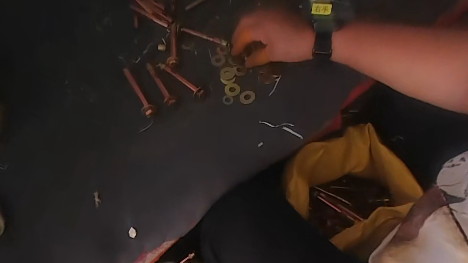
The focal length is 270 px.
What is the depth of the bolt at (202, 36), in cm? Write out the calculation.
Opposite edges: (181, 28), (229, 45)
Physical span ≈ 8.8 cm
Apparent span = √((229 - 181)² + (45 - 28)²) = 51 px
Depth = focal length × physical span / apparent span = 270 × 8.8 / 51 = 46.6 cm
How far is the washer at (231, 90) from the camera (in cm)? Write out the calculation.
Opposite edges: (224, 89), (240, 89)
Physical span ≈ 2.6 cm
Apparent span = 240 - 224 = 16 px
Depth = focal length × physical span / apparent span = 270 × 2.6 / 16 = 43.9 cm
